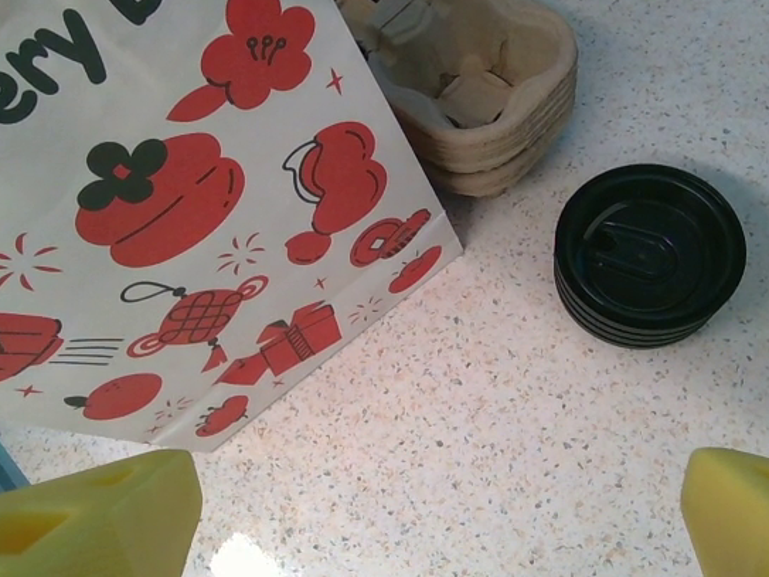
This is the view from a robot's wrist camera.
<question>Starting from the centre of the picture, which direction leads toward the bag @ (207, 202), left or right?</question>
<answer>Left.</answer>
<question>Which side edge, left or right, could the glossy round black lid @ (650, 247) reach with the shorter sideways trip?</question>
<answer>Right.</answer>
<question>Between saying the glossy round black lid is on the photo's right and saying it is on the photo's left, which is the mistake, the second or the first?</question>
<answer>The second.</answer>
